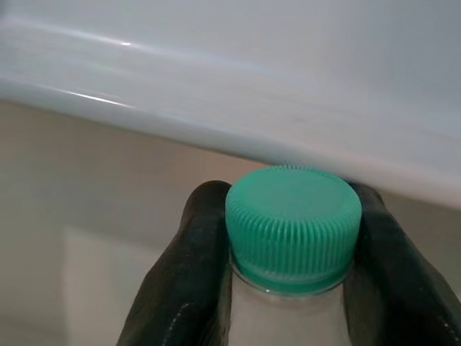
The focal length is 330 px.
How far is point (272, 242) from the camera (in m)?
0.064
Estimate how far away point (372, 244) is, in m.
0.066
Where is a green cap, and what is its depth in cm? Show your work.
Pixel: (292, 217)
Edges: (226, 223), (357, 236)
Apparent span = √((357 - 226)² + (236 - 223)²) = 132 px
Actual span ≈ 2.8 cm
Distance = focal length · actual span / apparent span = 330 · 2.8 / 132 = 7.0 cm
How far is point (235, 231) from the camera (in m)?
0.068
